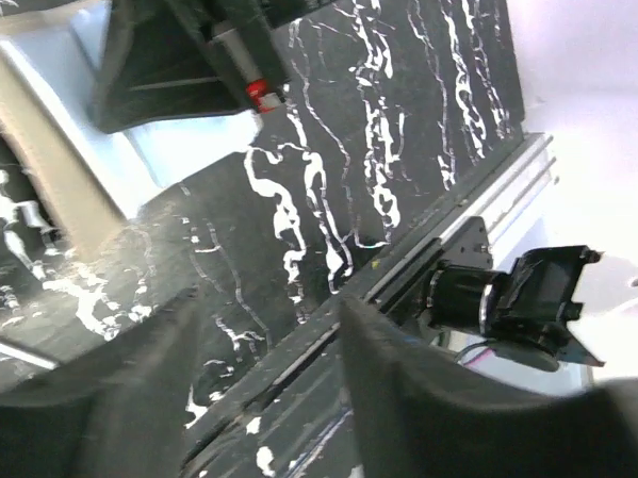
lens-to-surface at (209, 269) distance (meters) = 0.288
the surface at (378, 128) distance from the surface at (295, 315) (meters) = 0.170
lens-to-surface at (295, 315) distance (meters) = 0.343
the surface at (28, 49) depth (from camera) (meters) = 0.199
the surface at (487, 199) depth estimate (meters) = 0.529
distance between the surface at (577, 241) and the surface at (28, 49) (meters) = 0.673
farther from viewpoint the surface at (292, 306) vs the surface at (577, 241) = surface at (577, 241)
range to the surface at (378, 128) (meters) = 0.390
